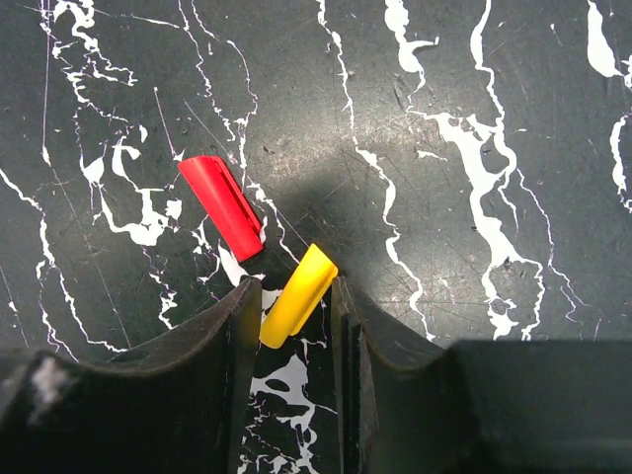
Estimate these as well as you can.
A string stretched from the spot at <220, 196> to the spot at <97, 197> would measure 5.2 centimetres.
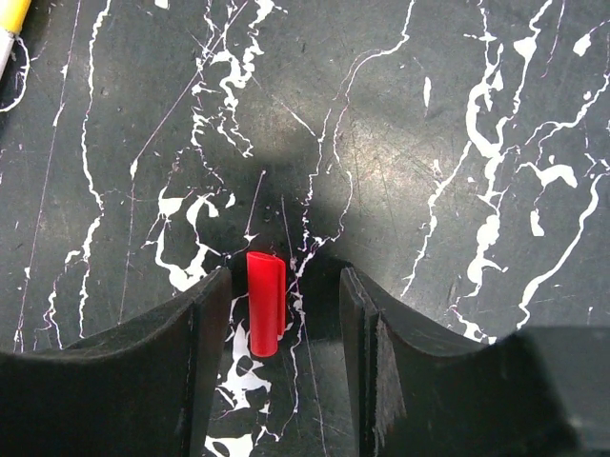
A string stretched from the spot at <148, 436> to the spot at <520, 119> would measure 15.6 centimetres.
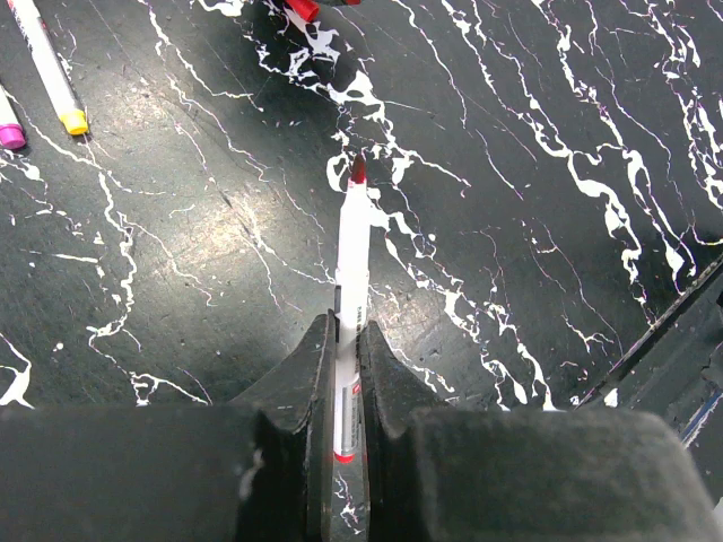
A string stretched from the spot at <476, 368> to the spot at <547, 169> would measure 14.0 centimetres.
